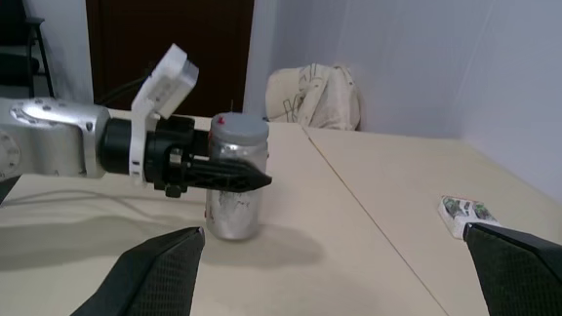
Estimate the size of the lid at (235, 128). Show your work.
Actual size ≈ 5.1 cm
Edge pixels: (212, 124), (268, 134)
Apparent size = √((268 − 212)² + (134 − 124)²) = 57 px
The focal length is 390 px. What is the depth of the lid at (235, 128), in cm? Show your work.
Distance = focal length × actual size / apparent size = 390 × 5.1 / 57 = 34.9 cm
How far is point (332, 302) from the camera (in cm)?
35.7
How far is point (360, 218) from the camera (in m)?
0.503
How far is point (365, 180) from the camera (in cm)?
60.7
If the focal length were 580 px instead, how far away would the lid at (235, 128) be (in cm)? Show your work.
Distance = focal length × actual size / apparent size = 580 × 5.1 / 57 = 51.9 cm
